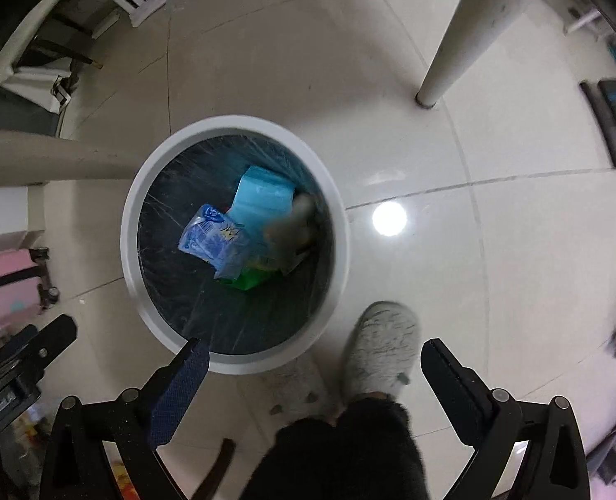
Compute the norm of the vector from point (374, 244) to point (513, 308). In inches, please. 10 in
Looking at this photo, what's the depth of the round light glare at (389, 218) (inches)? 13 in
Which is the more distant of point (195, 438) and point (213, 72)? Point (195, 438)
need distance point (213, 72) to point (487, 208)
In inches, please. 19 in
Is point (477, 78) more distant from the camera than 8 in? Yes
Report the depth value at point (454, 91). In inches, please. 11 in
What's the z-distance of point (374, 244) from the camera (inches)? 13 in
